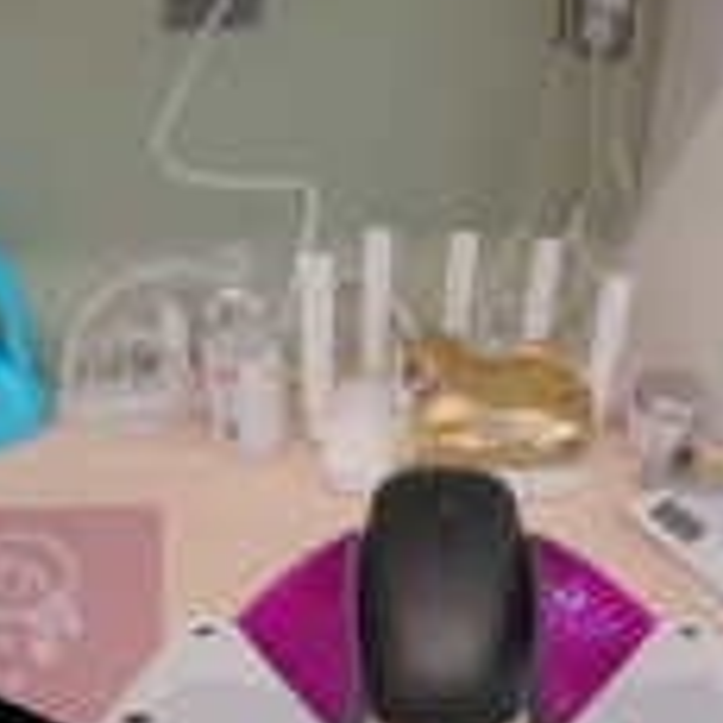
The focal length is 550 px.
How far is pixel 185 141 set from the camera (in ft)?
1.525

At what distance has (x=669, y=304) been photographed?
20.24 inches

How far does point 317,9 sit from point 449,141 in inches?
7.24

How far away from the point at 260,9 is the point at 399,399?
0.361 meters

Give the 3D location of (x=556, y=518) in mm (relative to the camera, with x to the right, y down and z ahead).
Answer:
(156, 131, 418)

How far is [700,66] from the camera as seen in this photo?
0.406 m

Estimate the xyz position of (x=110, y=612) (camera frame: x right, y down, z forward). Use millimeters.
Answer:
(-183, 176, 328)

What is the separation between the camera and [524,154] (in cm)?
51.9

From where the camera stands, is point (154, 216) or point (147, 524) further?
point (154, 216)

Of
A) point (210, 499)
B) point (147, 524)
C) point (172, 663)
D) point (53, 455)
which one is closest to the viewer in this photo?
point (172, 663)

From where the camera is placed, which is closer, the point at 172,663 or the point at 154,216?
the point at 172,663

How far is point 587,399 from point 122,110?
1.570 ft

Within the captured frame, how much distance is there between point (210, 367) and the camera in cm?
43.0

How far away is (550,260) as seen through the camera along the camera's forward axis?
1.533 feet

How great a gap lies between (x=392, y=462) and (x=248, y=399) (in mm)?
126

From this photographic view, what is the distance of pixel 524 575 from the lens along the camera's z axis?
122mm

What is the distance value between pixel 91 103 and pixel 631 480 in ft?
2.014

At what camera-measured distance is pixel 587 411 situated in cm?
39.6

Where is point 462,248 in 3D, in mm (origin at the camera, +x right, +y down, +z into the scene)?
(86, -99, 466)

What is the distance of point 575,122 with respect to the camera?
19.99 inches

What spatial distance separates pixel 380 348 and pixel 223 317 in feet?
0.558

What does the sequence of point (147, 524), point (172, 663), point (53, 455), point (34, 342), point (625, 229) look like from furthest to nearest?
point (625, 229)
point (34, 342)
point (53, 455)
point (147, 524)
point (172, 663)

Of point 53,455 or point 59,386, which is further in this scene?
point 59,386
